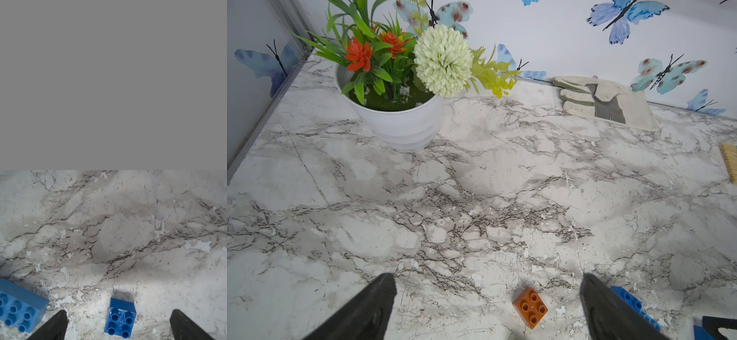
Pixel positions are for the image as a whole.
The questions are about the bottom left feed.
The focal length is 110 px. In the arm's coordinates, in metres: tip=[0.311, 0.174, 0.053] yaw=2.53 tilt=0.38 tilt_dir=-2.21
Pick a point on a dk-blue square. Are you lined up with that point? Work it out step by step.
Dk-blue square: at (120, 318)
Going straight down, the gripper lands at: (116, 294)
Error right in the picture: about 0.004 m
Error up in the picture: about -0.019 m
Picture right, in the arm's axes = (cos(yaw), sin(yaw)) = (cos(2.53), sin(2.53)) = (-0.819, 0.574)
Picture up, in the arm's axes = (-sin(yaw), cos(yaw)) = (-0.574, -0.819)
Move = error right * picture right + error up * picture up = 0.004 * (-0.819, 0.574) + (-0.019) * (-0.574, -0.819) = (0.008, 0.018) m
Goal = tip + move = (0.311, 0.174) + (0.008, 0.018) = (0.319, 0.192) m
Length of the move = sqrt(0.008^2 + 0.018^2) = 0.01970 m
Lined up (within 0.02 m)? 0.01970 < 0.02, so yes
